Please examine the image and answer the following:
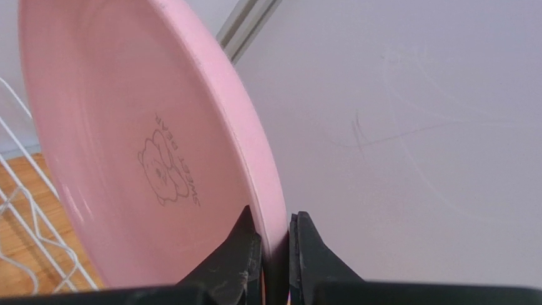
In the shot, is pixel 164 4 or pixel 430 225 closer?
pixel 164 4

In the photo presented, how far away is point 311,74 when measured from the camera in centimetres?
48.3

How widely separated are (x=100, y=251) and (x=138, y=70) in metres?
0.11

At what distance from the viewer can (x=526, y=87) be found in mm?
347

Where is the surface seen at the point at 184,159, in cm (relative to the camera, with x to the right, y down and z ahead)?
(-3.6, 0.3, 17.0)

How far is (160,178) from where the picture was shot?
0.19 meters

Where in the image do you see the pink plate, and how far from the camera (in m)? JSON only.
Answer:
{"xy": [138, 135], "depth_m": 0.190}

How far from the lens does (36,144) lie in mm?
444

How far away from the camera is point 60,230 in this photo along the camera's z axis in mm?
409

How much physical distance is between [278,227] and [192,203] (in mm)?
76

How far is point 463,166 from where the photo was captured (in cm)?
39.8

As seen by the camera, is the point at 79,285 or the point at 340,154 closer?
the point at 79,285

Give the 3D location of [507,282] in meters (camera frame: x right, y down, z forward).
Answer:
(0.241, 0.132, 0.395)

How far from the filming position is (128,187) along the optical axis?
20.9cm

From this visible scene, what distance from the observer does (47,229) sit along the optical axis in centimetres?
40.3

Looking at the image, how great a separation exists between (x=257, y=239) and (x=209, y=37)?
0.06 metres

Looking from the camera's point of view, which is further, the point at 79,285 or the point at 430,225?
the point at 430,225

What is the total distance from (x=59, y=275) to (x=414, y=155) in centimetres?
37.9
